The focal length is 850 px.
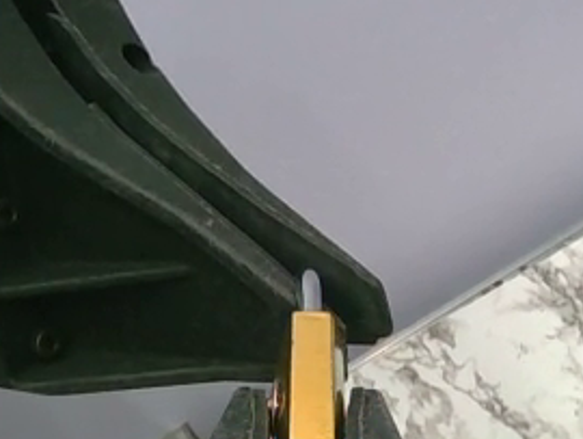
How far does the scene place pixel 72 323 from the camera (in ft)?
0.614

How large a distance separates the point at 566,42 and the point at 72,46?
2.311 ft

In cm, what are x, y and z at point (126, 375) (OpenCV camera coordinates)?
(-3.5, 3.3, 18.2)

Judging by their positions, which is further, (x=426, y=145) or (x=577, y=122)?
(x=577, y=122)

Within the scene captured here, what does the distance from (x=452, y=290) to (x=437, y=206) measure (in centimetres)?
10.8

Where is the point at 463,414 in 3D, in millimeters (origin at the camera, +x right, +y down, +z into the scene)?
(152, 173, 734)

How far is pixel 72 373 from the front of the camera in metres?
0.184

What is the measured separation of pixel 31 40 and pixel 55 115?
1.9cm

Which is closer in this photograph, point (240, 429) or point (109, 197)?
point (240, 429)

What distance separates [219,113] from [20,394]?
1.024 feet

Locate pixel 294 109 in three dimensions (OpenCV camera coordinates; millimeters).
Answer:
(4, -91, 728)

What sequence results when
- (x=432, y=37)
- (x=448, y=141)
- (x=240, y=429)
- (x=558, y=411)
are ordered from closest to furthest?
(x=240, y=429), (x=558, y=411), (x=432, y=37), (x=448, y=141)

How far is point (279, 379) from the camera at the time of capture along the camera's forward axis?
138 millimetres

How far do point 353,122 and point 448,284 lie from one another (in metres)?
0.227

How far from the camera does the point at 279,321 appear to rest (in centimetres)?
16.0

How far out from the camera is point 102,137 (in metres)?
0.170

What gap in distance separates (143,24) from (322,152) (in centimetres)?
19.2

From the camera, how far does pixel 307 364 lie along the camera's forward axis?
132 mm

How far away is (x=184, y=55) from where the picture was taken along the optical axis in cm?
67.4

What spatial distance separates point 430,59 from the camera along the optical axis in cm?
75.7

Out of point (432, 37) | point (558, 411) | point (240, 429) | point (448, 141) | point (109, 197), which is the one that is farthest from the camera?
point (448, 141)

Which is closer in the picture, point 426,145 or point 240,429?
point 240,429

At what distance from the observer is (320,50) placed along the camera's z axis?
0.713 metres
